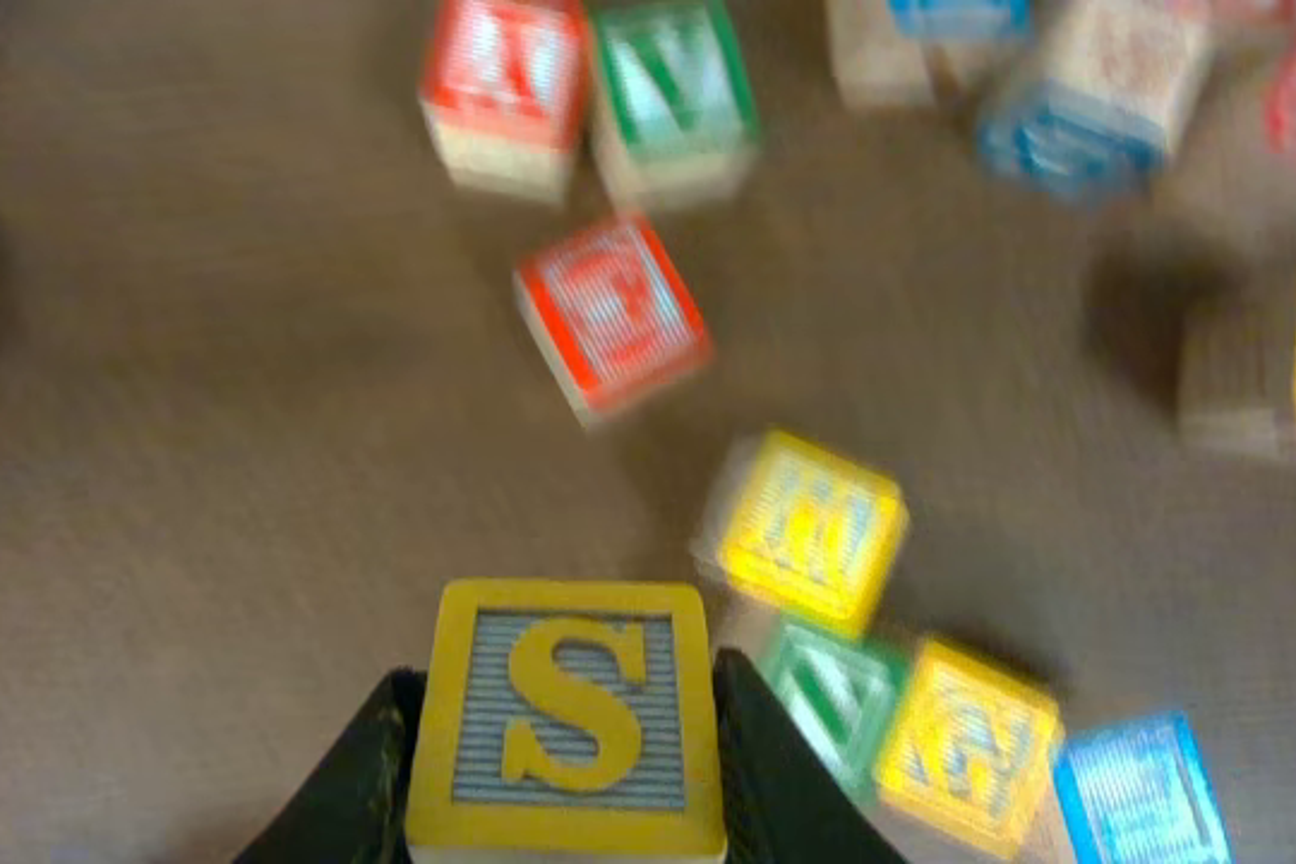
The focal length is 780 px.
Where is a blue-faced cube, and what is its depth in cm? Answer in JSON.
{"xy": [1134, 783], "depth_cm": 15.5}
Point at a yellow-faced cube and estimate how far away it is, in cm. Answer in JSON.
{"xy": [567, 747], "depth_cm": 7.8}
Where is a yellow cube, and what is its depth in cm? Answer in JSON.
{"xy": [819, 514], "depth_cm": 15.9}
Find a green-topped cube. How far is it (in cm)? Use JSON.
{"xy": [675, 130], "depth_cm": 16.8}
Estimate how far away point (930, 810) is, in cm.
15.5
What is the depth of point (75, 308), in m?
0.193
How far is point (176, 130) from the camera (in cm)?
19.8
